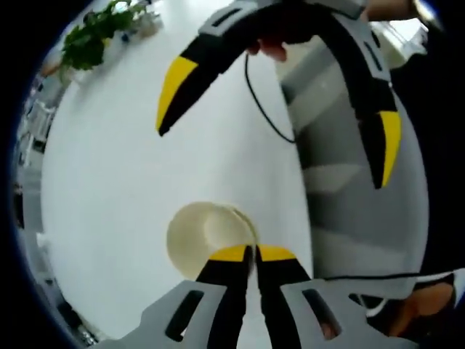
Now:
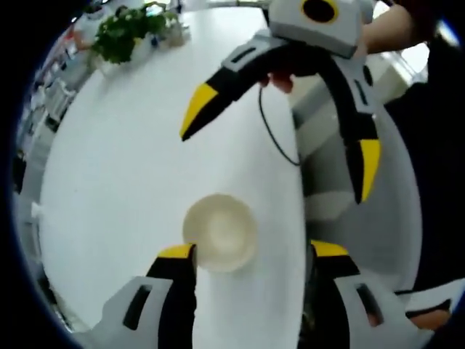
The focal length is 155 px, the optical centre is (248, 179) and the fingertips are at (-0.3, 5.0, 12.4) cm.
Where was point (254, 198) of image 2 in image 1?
[250, 185]
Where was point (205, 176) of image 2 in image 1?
[194, 169]
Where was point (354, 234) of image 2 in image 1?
[357, 208]
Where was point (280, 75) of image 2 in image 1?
[272, 41]
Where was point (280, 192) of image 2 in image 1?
[278, 174]
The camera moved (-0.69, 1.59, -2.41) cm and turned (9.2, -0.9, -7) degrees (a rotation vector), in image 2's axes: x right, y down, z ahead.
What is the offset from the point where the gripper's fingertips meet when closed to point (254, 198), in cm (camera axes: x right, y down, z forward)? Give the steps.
In image 1: (250, 185)
Lens distortion: small
Corrected for the turn = (250, 185) rotated by (-9.2, 0.9, 7) degrees = (250, 211)
Shift in y = 211 - 198 = 13 px
Pixels from centre = 211 - 179 = 32 px
Depth = (focal length * move down - pixels from centre * move ahead) / shift = (155 * 1.59 - 32 * (-2.41)) / 13 = (246.45 - (-77.12)) / 13 = 323.57 / 13 = 24.9 cm
Right of the camera = (x - centre x) * depth / focal length = (254 - 248) * 24.9 / 155 = 1.0 cm
Down from the camera = (y - centre y) * depth / focal length = (198 - 179) * 24.9 / 155 = 3.1 cm
Offset = (right, down, depth) - fingertips = (1.0, 3.1, 24.9) - (-0.3, 5.0, 12.4) = (1.3, -1.9, 12.5) cm
Between the fingers? no
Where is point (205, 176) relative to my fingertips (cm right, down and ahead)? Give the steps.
In image 1: (194, 169)
Lens distortion: too large to triangulate
Estimated depth: about 26.3 cm
Right of the camera: about -7.6 cm
Down from the camera: about -0.5 cm
Offset = (right, down, depth) - fingertips = (-7.6, -0.5, 26.3) - (-0.3, 5.0, 12.4) = (-7.3, -5.5, 13.9) cm
Between the fingers? no
